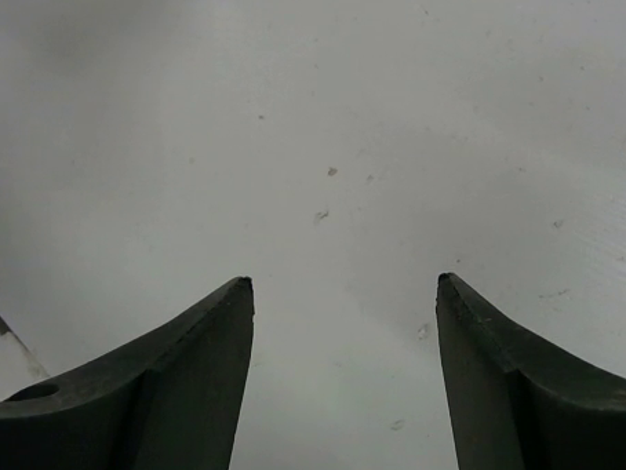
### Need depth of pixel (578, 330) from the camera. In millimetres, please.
Its depth is about 236 mm.

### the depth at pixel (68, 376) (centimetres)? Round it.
The depth is 9 cm.

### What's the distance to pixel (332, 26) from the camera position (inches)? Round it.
Somewhere near 14 in.

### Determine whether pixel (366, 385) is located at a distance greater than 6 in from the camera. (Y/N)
Y

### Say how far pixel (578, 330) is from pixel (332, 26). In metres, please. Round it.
0.24 m or so.

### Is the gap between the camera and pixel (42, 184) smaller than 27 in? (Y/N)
Y

